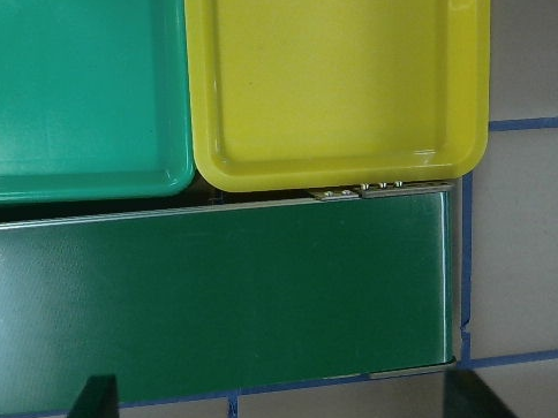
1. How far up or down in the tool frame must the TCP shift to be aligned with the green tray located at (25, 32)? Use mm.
up: 157 mm
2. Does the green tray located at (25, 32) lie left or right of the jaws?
left
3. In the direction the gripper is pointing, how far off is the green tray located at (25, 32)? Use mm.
~306 mm
